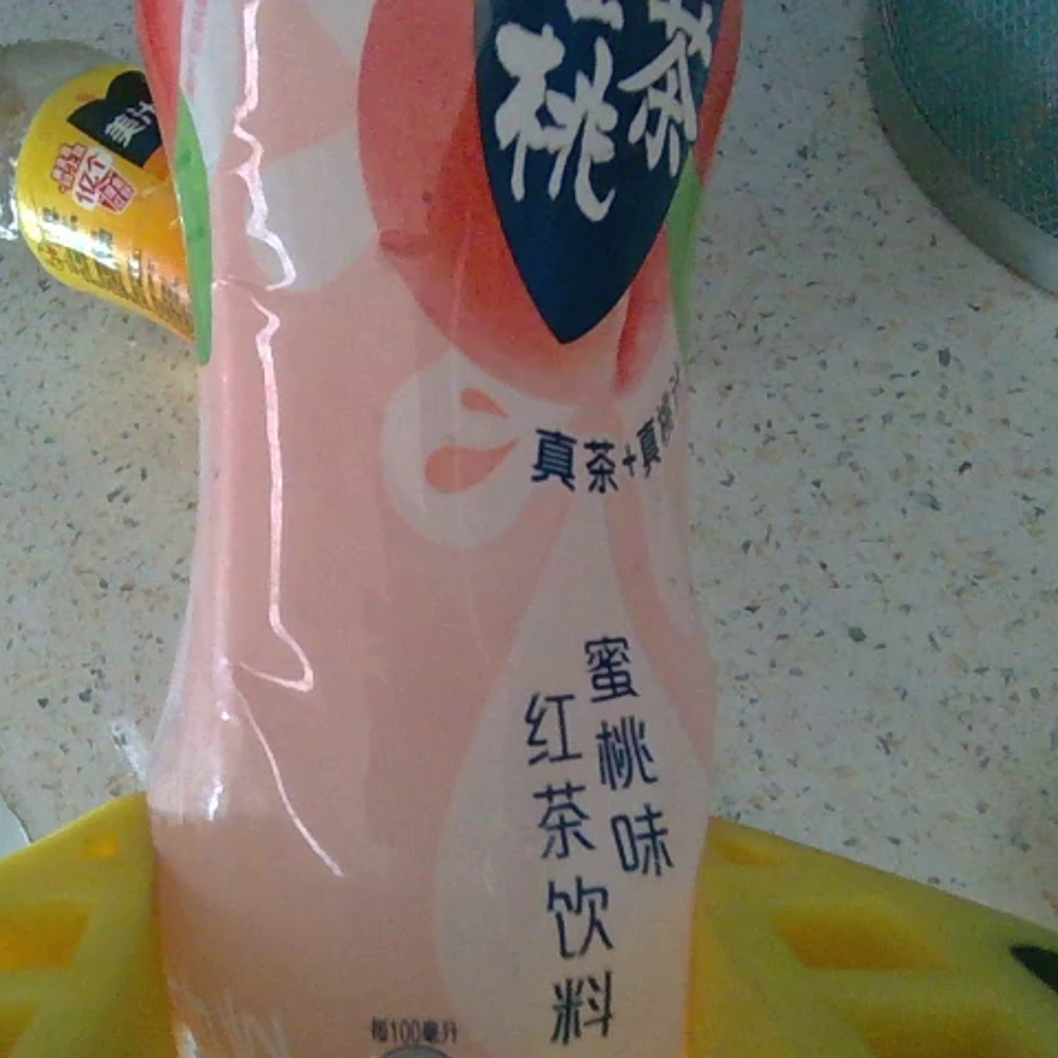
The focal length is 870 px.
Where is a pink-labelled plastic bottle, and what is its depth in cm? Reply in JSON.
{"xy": [437, 743], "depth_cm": 7.2}
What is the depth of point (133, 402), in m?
0.258
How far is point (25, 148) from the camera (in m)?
0.218
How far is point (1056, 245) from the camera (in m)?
0.198
